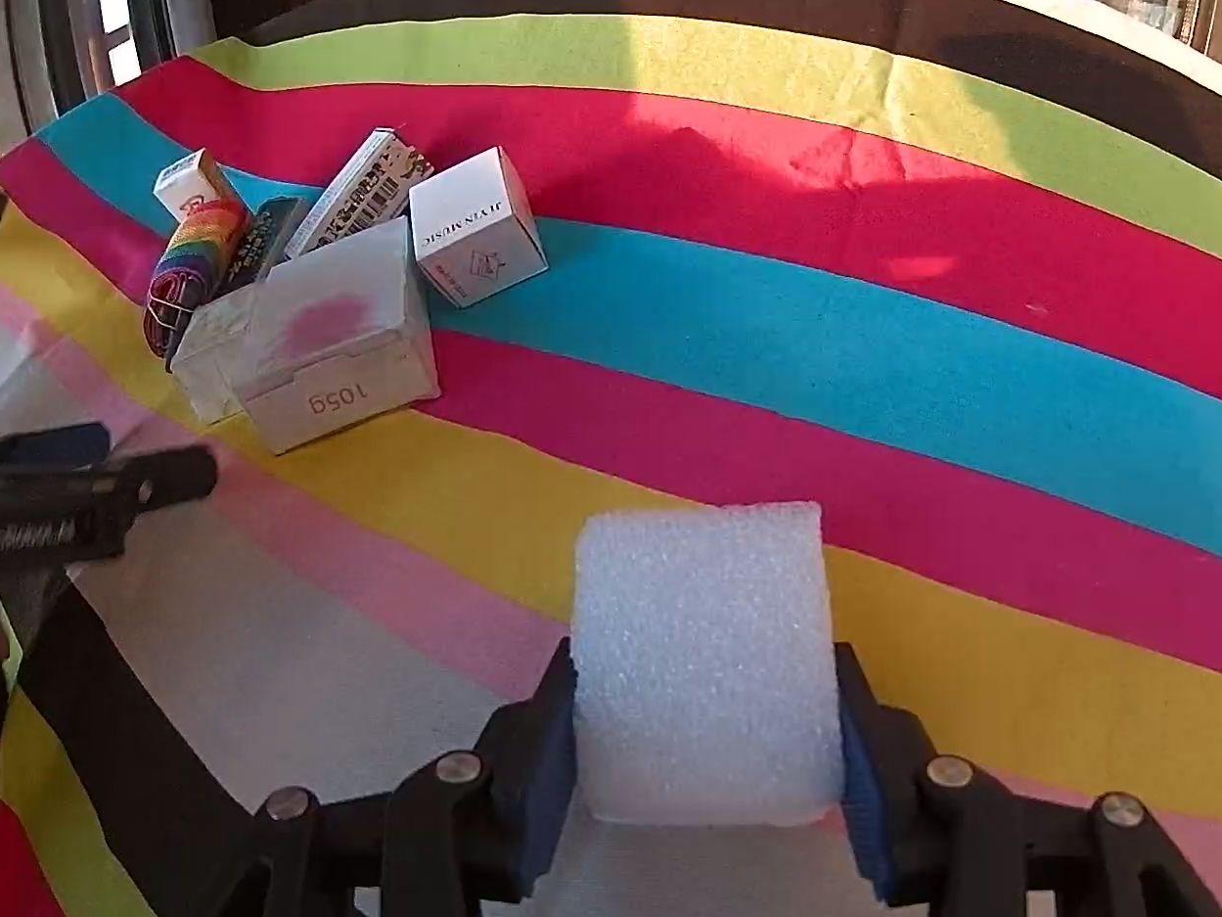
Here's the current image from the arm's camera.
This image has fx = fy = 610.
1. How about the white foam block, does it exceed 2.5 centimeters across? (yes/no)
Yes
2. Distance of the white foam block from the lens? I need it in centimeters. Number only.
10.0
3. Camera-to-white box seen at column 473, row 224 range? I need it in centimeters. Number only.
18.4
